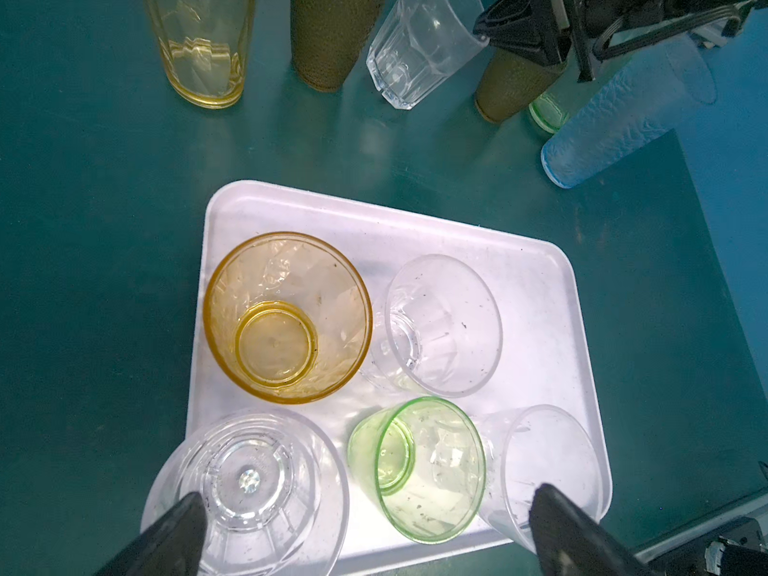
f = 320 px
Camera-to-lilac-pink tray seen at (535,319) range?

Looking through the camera, the lilac-pink tray seen at (535,319) is about 33.9 centimetres away.

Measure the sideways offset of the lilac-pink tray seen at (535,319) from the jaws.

Centering the tool tip on the lilac-pink tray seen at (535,319) calls for a sideways translation of 18.1 centimetres right.

